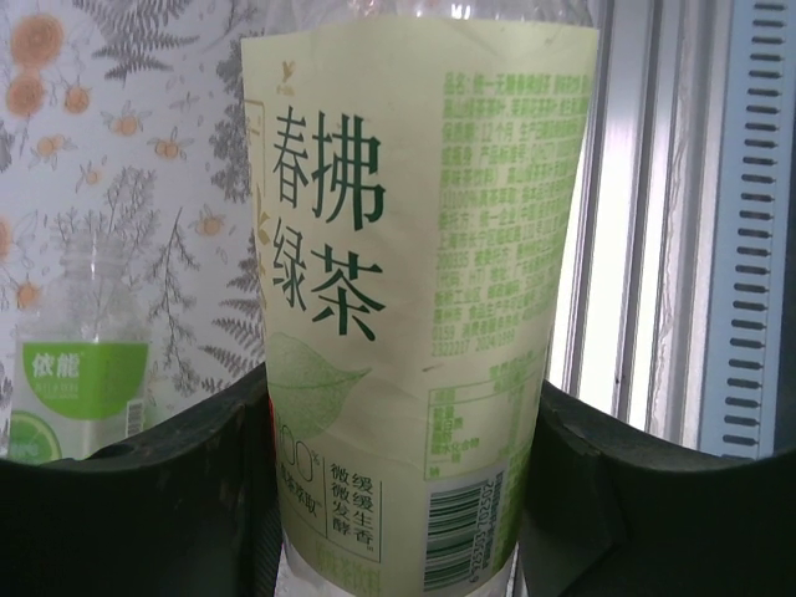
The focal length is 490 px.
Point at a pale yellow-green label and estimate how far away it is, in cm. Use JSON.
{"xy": [411, 274], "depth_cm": 6.6}
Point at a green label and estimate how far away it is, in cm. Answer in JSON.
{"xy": [81, 386], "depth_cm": 25.5}
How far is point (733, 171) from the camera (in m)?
0.292
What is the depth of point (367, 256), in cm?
6.6
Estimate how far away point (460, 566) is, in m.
0.088
